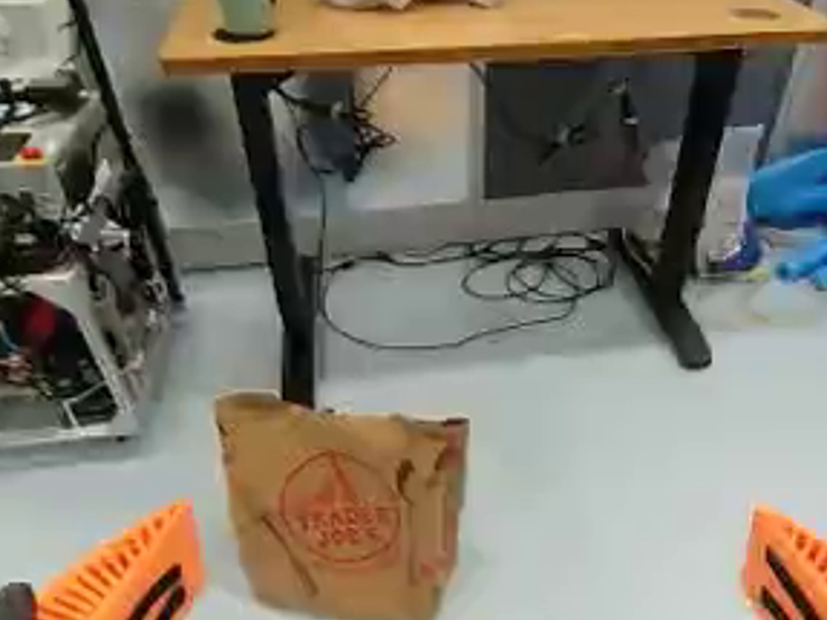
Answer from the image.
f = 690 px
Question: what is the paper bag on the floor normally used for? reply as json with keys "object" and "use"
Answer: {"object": "paper bag", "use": "carrying groceries or other shopping"}

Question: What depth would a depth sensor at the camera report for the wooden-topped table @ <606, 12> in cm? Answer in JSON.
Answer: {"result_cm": 113.8}

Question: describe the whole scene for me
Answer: a brown trader joe's paper bag stands on a pale floor in front of a desk with a wooden top and black legs. loose black cables are tangled under the desk, a rack or cart full of equipment and wires is on the left, and something bright blue is on the right. two orange gripper fingers poke in at the bottom corners.

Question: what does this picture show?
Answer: a gripper's view of a brown paper bag on the floor in front of a wooden-topped desk in a cluttered workspace.

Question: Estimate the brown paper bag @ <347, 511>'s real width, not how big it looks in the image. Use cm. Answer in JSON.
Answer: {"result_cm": 34.0}

